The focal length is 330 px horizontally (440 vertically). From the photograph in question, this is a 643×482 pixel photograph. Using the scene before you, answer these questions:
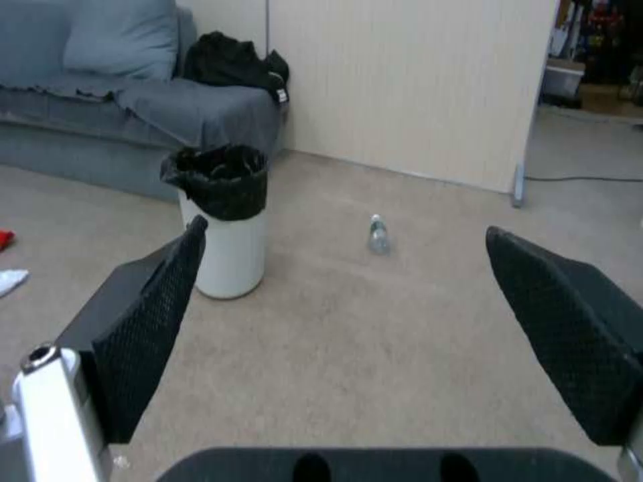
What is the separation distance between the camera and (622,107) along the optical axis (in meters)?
3.74

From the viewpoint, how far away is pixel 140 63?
159.5cm

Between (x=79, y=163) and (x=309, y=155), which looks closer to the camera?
(x=79, y=163)

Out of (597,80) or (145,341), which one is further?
(597,80)

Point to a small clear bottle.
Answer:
[378, 235]

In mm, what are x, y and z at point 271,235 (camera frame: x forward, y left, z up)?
(1140, 177, 19)

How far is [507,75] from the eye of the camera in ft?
4.74

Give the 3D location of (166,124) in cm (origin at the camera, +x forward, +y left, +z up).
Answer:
(118.5, 56.8, 32.4)

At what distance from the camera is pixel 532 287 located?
9.8 centimetres

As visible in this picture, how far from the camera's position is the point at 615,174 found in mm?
1886

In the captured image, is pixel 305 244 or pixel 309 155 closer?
pixel 305 244

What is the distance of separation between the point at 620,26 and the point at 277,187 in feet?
20.07

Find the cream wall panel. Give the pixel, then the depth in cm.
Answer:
(402,88), 160.2 cm

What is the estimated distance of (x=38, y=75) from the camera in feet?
5.67

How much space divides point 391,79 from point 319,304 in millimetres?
1088

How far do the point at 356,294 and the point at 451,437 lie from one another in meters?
0.38

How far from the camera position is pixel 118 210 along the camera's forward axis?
4.059 ft

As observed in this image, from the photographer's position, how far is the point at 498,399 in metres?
0.67

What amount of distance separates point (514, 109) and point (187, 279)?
1701 millimetres
